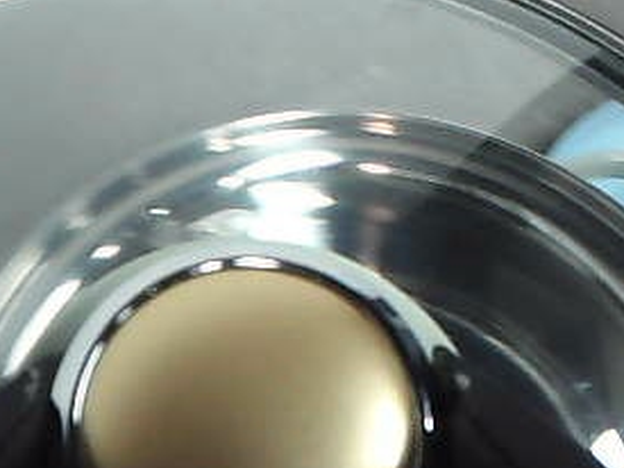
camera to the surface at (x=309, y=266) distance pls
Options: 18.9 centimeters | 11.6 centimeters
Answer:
11.6 centimeters
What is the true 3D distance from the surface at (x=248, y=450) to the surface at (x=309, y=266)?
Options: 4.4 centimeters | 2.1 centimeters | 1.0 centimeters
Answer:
2.1 centimeters
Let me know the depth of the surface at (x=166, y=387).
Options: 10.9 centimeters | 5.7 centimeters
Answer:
10.9 centimeters
